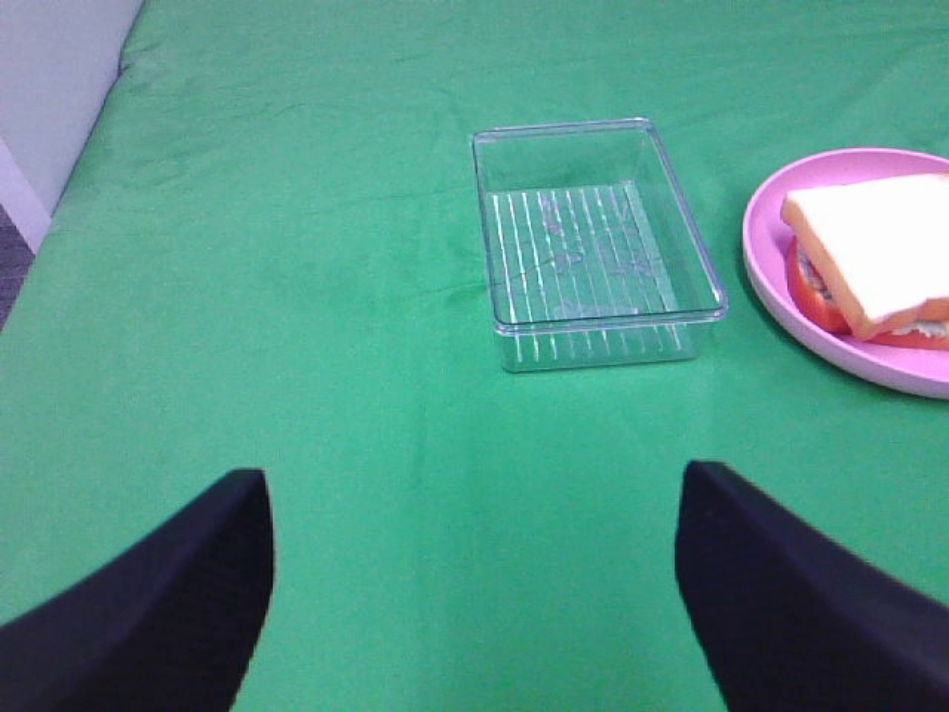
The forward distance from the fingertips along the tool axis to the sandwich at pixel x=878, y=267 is 30.8 centimetres.
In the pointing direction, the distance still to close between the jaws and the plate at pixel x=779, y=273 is 36.0 centimetres.
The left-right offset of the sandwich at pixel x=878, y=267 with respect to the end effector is 24.1 centimetres to the right.
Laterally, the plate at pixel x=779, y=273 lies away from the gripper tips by 20.8 centimetres to the right.
